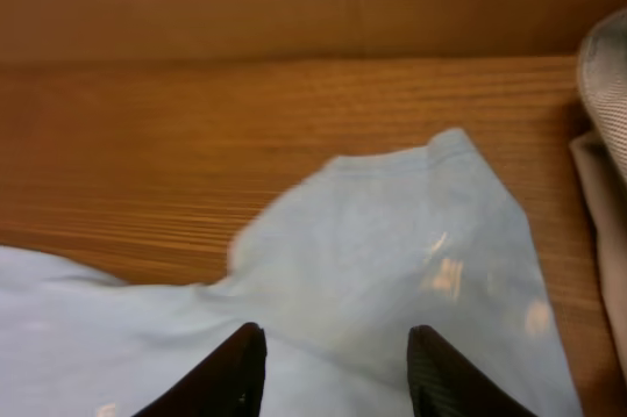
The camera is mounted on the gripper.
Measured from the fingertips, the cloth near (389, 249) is 6.0 in away.
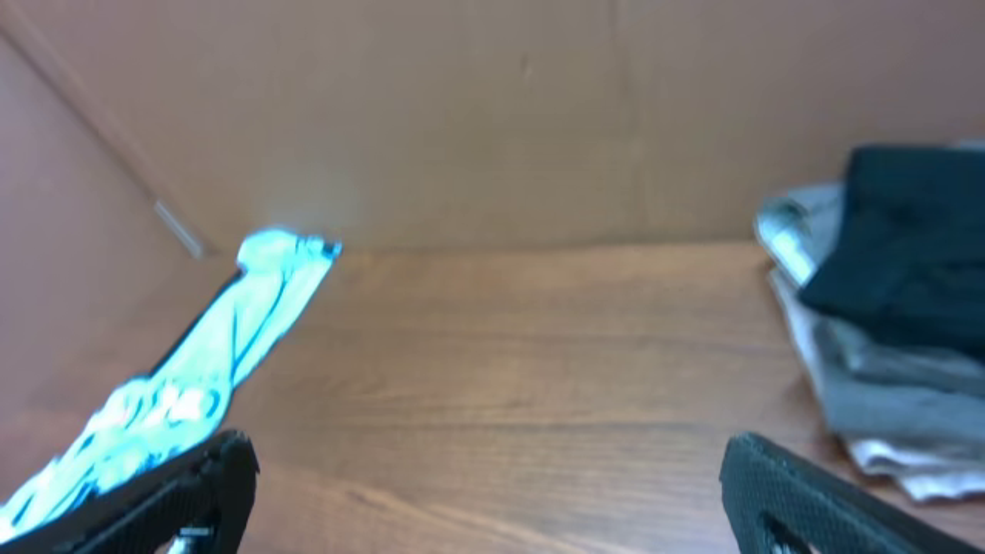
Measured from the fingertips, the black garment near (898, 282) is 14.8 in away.
